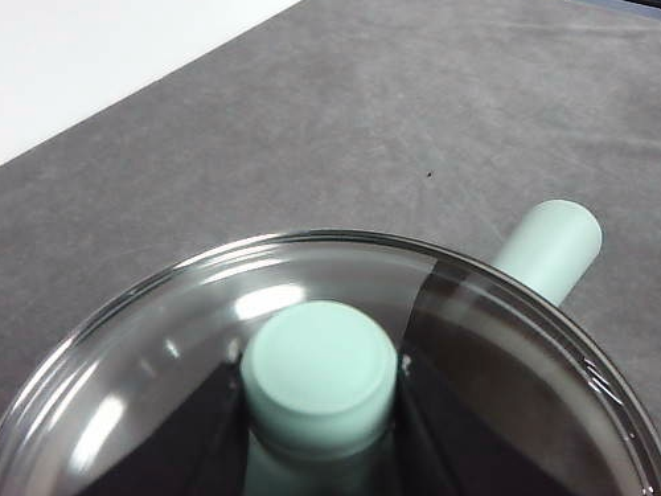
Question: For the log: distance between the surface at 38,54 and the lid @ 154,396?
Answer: That's roughly 0.395 metres.

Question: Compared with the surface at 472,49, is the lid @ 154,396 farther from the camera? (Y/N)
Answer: N

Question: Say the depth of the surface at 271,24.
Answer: 0.652 metres or so.

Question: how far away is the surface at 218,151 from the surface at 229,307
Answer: Estimated: 0.317 metres.

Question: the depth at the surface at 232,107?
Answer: The surface at 232,107 sits about 0.531 metres away.

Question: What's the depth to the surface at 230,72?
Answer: About 0.577 metres.

